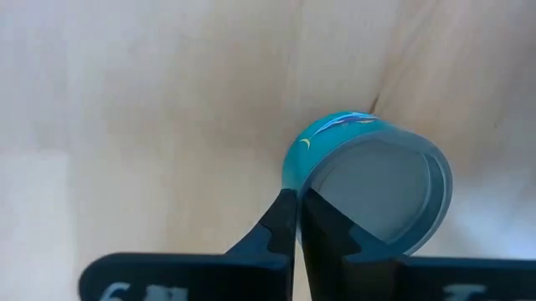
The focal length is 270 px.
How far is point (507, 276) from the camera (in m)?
0.035
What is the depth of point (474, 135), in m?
0.167
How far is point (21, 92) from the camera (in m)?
0.111
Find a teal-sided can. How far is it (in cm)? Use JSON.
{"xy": [377, 170], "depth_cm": 13.4}
